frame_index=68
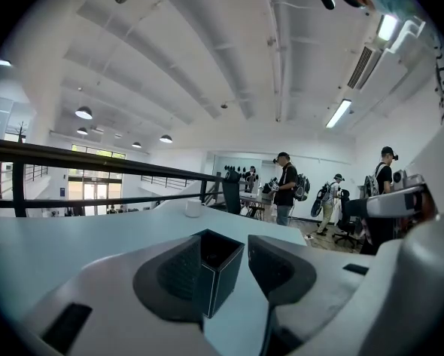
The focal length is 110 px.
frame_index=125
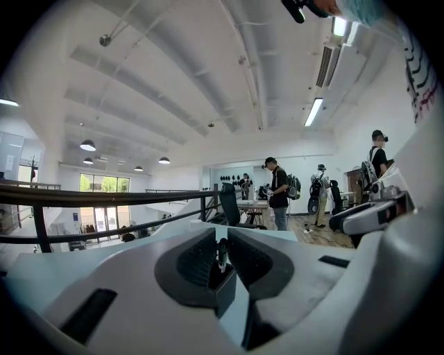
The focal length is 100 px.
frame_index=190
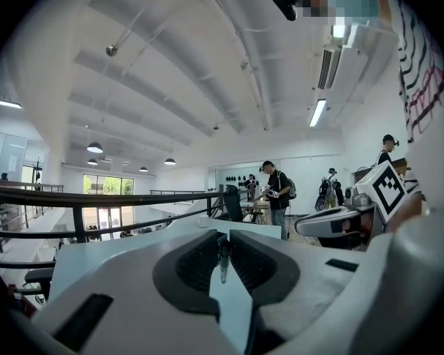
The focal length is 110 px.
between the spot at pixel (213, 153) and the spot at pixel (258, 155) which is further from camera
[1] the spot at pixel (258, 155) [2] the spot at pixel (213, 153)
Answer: [2] the spot at pixel (213, 153)
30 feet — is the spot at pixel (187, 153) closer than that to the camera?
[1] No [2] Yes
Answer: [2] Yes
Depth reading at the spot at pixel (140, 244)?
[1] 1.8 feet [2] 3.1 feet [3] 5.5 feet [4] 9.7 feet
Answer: [1] 1.8 feet
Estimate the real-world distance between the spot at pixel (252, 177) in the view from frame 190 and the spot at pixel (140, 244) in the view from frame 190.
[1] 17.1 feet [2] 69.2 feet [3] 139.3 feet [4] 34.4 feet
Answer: [1] 17.1 feet
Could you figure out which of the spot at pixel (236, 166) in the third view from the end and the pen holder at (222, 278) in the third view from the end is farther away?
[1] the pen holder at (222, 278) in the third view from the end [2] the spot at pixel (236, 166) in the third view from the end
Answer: [2] the spot at pixel (236, 166) in the third view from the end
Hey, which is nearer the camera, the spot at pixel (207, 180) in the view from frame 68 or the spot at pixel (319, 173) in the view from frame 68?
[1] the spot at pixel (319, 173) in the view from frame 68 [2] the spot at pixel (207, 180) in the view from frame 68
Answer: [2] the spot at pixel (207, 180) in the view from frame 68
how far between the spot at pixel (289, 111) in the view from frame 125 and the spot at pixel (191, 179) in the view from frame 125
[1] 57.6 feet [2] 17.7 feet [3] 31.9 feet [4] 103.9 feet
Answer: [2] 17.7 feet
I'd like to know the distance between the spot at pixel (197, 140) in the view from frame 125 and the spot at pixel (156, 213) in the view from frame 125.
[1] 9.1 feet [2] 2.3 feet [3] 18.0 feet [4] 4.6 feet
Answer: [3] 18.0 feet
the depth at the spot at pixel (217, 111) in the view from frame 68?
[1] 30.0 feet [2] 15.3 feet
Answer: [2] 15.3 feet
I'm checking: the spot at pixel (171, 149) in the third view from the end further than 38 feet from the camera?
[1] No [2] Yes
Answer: [1] No
